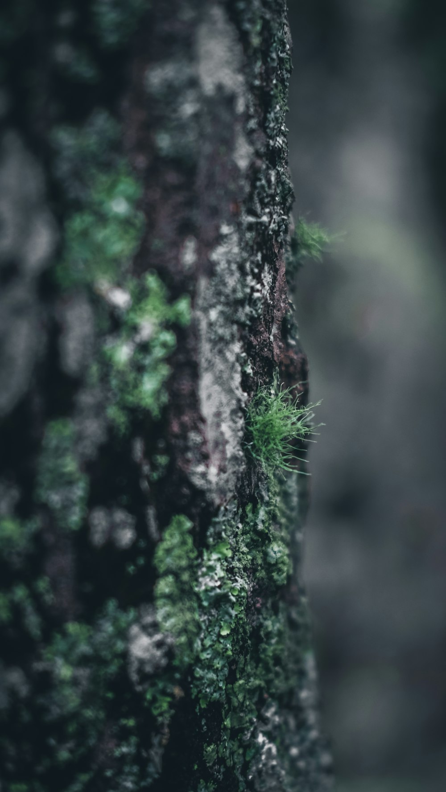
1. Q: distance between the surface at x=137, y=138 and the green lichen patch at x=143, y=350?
Approximately 0.060 m.
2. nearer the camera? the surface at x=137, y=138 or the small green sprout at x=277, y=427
The surface at x=137, y=138 is nearer the lens.
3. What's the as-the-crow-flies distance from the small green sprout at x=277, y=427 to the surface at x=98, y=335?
~0.073 m
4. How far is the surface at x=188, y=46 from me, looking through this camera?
Depth: 0.147 m.
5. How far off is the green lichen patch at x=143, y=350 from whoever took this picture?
0.154 m from the camera.
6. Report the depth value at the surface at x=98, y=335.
The depth is 0.148 m.
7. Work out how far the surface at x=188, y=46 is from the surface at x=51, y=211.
roughly 0.063 m
